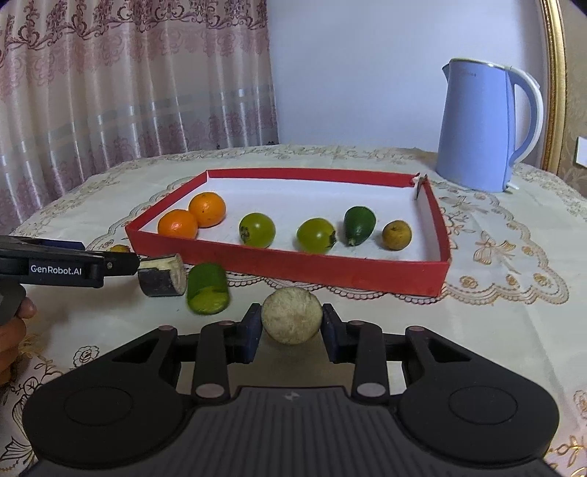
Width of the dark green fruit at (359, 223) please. 1.2 inches
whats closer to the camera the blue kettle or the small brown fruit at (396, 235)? the small brown fruit
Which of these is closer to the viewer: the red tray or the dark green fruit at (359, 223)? the red tray
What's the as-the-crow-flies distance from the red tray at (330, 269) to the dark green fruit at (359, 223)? 2.8 inches
